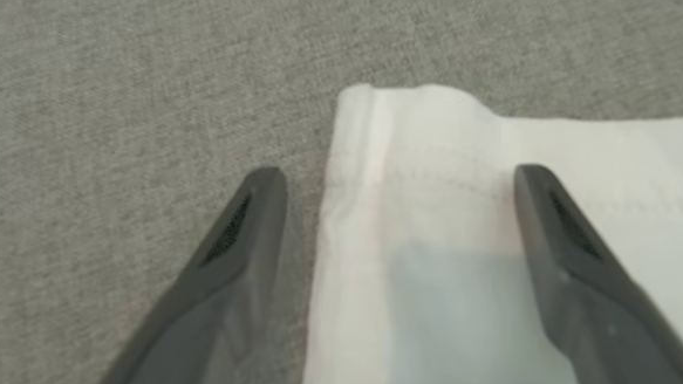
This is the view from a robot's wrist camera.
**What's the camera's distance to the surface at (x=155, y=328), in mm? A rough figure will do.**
Around 76 mm.

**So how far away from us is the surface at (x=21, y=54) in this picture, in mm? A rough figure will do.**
Around 146 mm.

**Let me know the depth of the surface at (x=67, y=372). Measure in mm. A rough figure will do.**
Around 115 mm.

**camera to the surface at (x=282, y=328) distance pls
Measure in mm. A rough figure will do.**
Around 111 mm.

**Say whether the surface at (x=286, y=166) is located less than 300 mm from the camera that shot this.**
Yes.

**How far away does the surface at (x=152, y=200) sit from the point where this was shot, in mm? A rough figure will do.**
Around 124 mm.

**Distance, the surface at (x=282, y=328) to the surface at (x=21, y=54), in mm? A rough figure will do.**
Around 95 mm.

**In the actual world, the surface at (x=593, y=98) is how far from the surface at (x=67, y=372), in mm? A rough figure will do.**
Around 110 mm.

